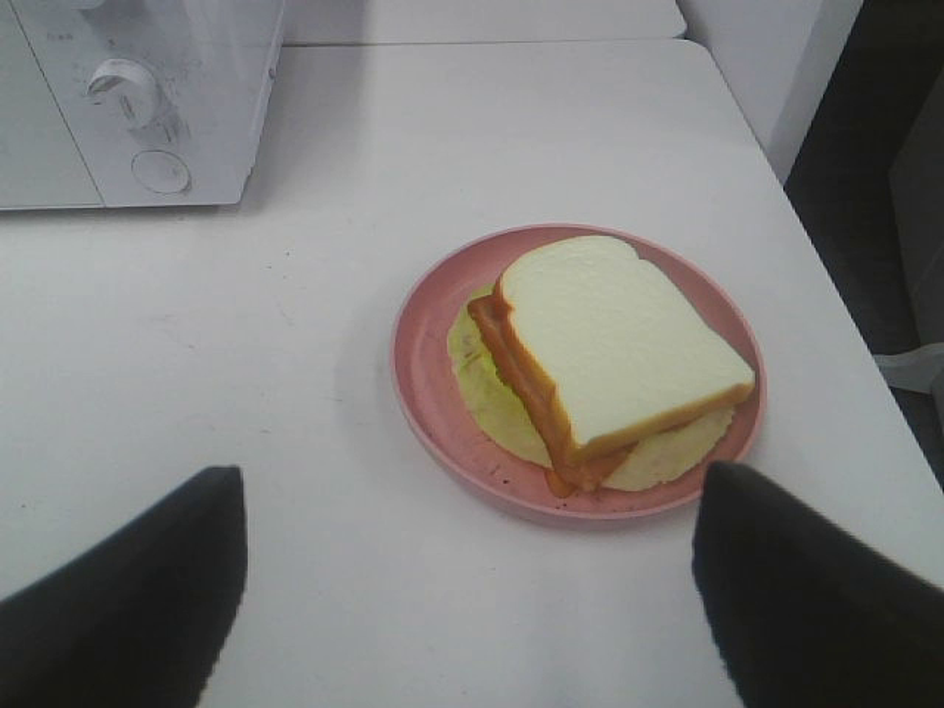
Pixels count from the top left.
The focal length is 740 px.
Question: Which one is the hand closer to, the pink plate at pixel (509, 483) or the microwave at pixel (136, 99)?
[A] the pink plate
[B] the microwave
Answer: [A] the pink plate

Question: On which side, left or right, of the fingers is the sandwich?
[A] right
[B] left
Answer: [A] right

Question: how far till the fingertips are even with the sandwich
[A] 14 cm
[B] 26 cm
Answer: [B] 26 cm

